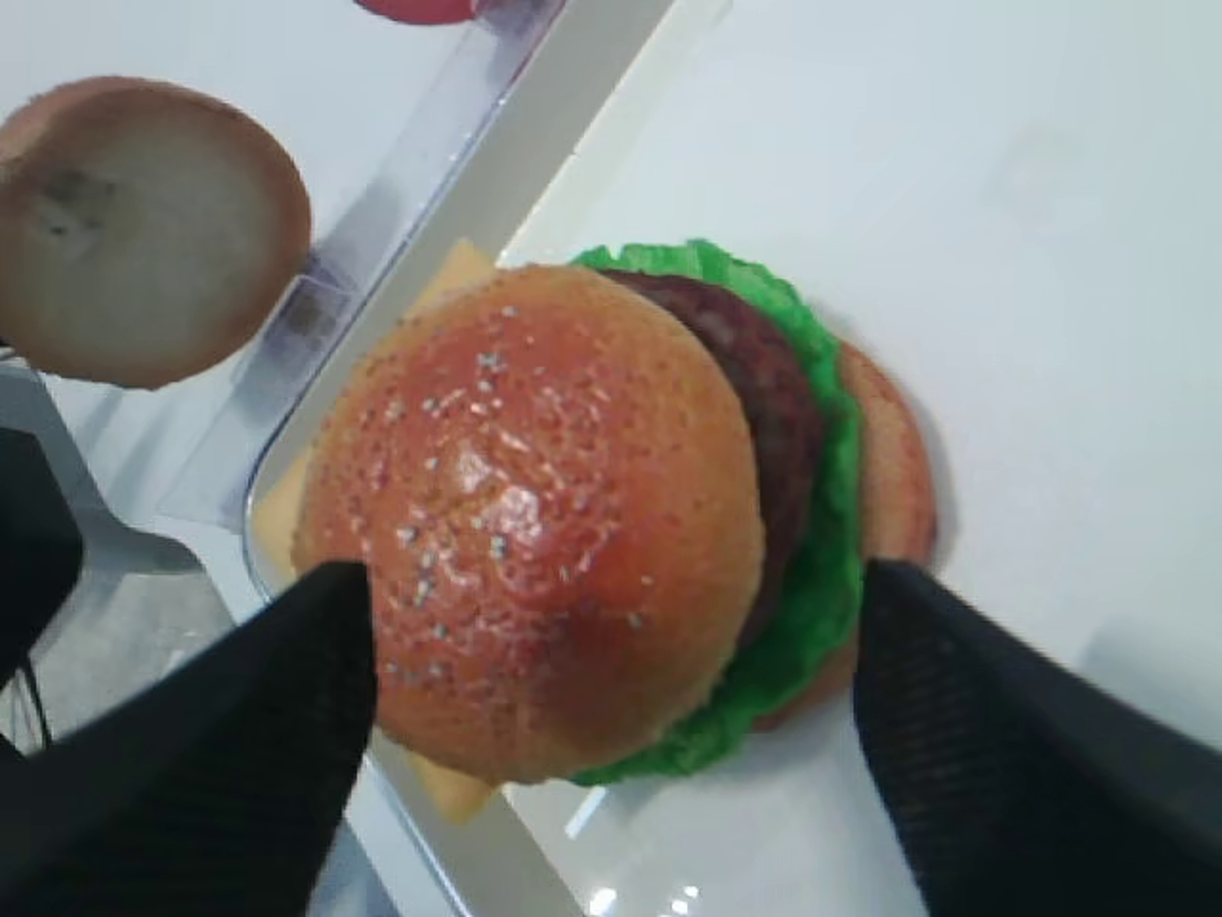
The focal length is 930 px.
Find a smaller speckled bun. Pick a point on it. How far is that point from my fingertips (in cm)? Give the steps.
Where the fingertips would meet: pixel (613, 619), depth: about 12.2 cm
Smaller speckled bun: pixel (531, 463), depth: about 13.5 cm
Ahead = object depth - fingertip depth = 13.5 - 12.2 = 1.3 cm
Right of the fingertips: about -1.2 cm
Down from the fingertips: about -2.0 cm
Straight-line distance = sqrt(ahead^2 + right^2 + down^2) = sqrt(1.3^2 + (-1.2)^2 + (-2.0)^2) = 2.7 cm
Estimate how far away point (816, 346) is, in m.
0.188
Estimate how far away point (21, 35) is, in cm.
49.2
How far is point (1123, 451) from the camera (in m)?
0.178
